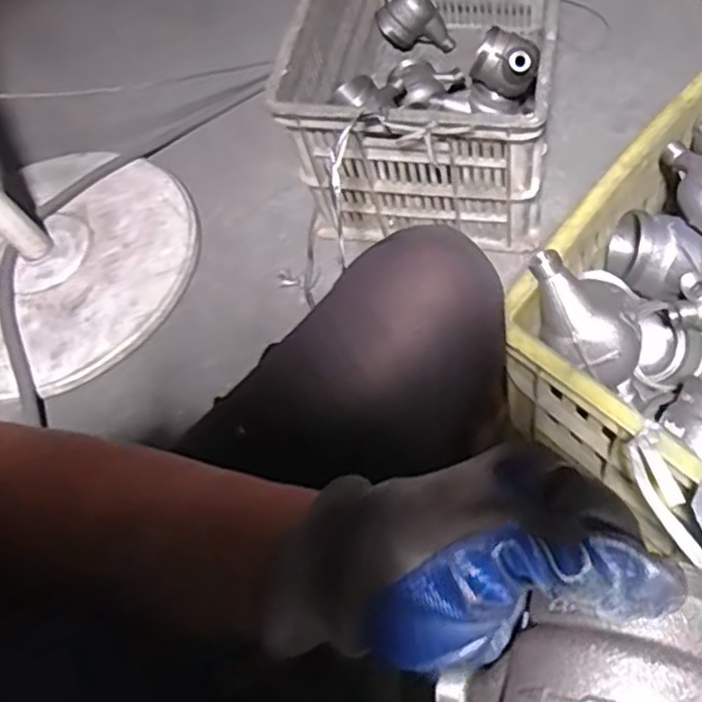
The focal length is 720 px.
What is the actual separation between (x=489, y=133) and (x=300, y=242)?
1.174 ft

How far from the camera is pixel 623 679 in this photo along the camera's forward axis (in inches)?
9.43

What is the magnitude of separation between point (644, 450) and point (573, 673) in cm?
29.1

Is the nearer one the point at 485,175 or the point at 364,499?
the point at 364,499

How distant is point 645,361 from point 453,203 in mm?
322

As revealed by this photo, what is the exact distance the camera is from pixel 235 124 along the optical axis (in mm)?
1128

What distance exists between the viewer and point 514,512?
0.253 m

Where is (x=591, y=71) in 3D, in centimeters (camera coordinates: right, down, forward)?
(38.6, -44.9, 105.6)

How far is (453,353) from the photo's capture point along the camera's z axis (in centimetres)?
45.4

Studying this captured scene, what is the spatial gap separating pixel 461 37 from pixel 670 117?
0.629m

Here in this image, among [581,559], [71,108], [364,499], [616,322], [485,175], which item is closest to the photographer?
[581,559]

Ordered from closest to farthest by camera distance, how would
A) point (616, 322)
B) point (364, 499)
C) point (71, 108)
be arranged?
1. point (364, 499)
2. point (616, 322)
3. point (71, 108)

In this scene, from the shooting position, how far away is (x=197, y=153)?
1.118 m

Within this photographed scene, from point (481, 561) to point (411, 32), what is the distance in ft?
3.372

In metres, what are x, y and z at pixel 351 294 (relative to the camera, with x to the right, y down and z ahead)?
(0.002, -0.038, 0.469)

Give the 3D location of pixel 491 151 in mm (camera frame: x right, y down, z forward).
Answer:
(165, -236, 808)

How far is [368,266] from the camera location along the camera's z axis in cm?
48.5

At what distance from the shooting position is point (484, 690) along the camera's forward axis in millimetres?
300

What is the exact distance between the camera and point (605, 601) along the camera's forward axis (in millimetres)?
241

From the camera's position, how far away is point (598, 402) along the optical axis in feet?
1.786

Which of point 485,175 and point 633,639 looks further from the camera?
point 485,175

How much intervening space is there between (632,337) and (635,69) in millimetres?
703

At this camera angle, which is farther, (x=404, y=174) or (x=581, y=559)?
(x=404, y=174)
